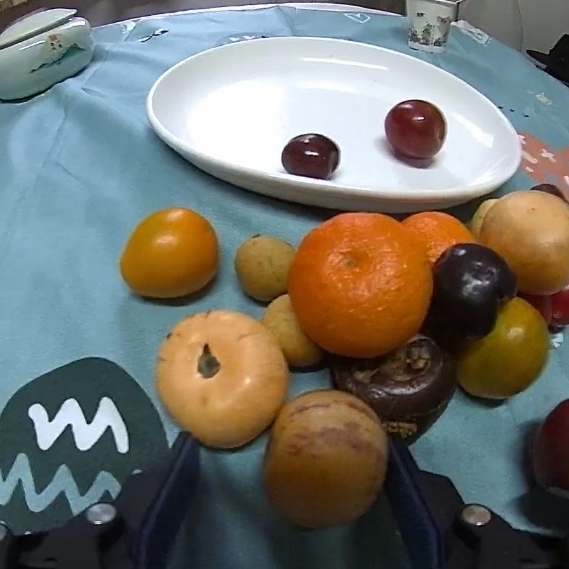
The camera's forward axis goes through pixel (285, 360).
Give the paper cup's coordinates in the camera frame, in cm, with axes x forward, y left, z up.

(36.2, -18.3, 41.7)

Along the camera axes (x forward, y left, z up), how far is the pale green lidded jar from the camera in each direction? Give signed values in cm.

(26.3, 26.1, 29.9)

